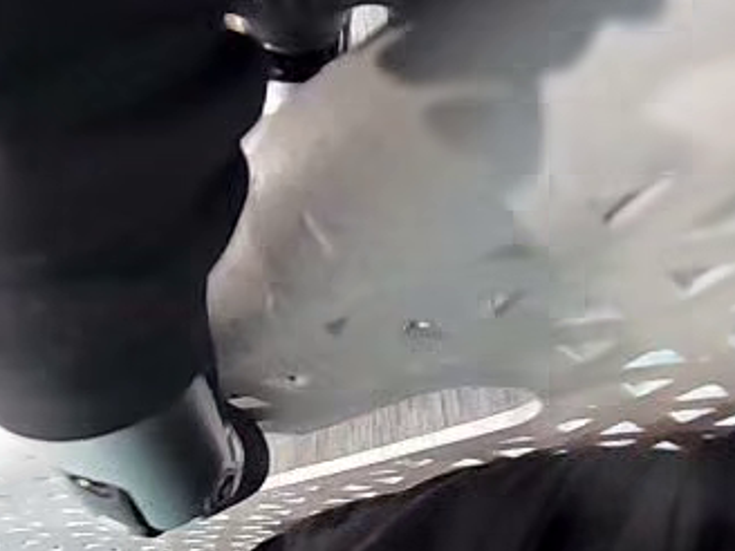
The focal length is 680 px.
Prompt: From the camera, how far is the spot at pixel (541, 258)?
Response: About 78 millimeters from the camera.

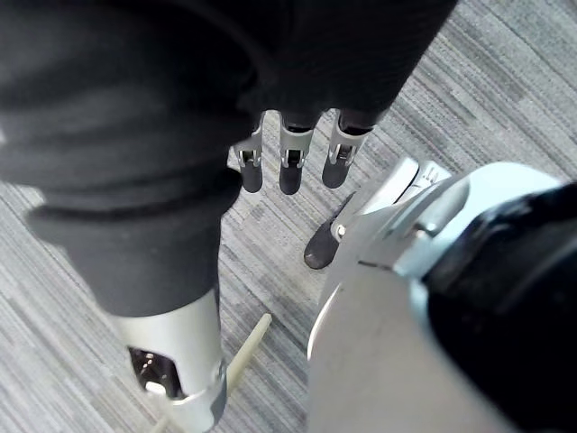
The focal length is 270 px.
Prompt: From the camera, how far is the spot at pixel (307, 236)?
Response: About 584 millimeters from the camera.

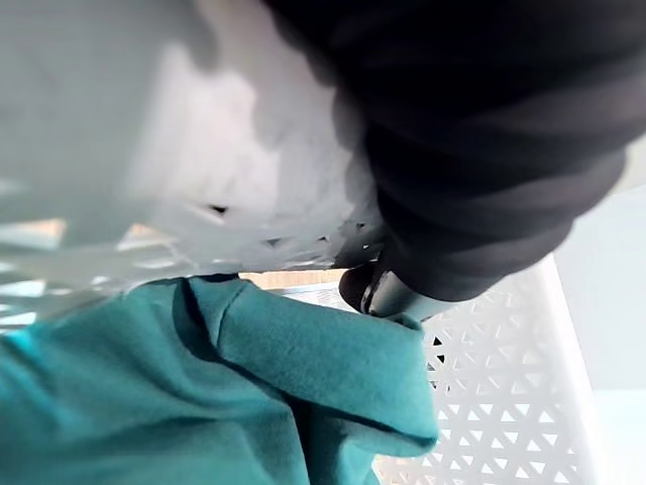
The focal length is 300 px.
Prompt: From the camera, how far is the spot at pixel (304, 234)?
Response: About 80 millimeters from the camera.

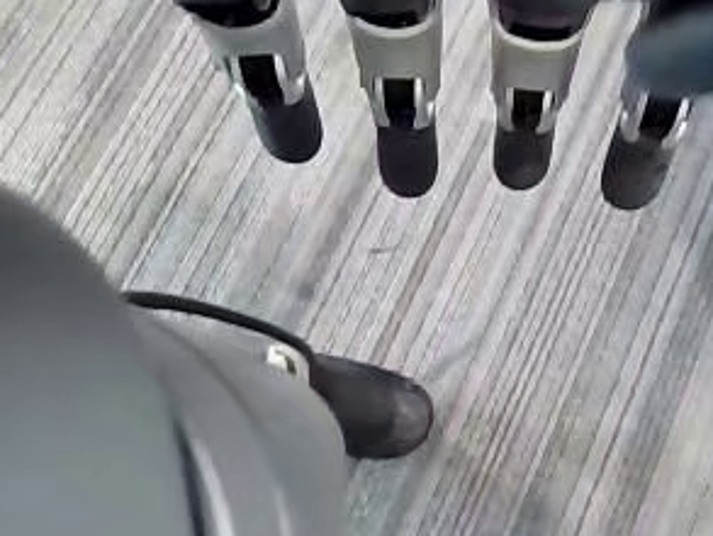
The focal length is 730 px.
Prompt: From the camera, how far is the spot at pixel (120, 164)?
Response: About 606 millimeters from the camera.

